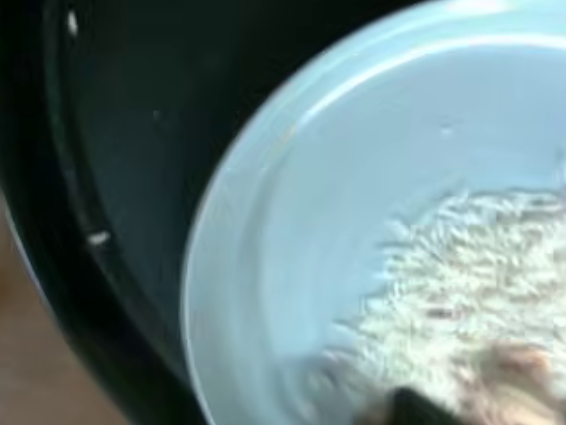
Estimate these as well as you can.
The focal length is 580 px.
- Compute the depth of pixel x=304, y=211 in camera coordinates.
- 19.9 centimetres.
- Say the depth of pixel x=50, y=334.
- 21.0 centimetres.
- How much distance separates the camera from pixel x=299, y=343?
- 20.8 centimetres.
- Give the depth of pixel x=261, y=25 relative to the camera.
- 18.7 centimetres.
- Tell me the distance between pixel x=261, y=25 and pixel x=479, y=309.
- 11.7 centimetres.
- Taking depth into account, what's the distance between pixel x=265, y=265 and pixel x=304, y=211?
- 2.3 centimetres.
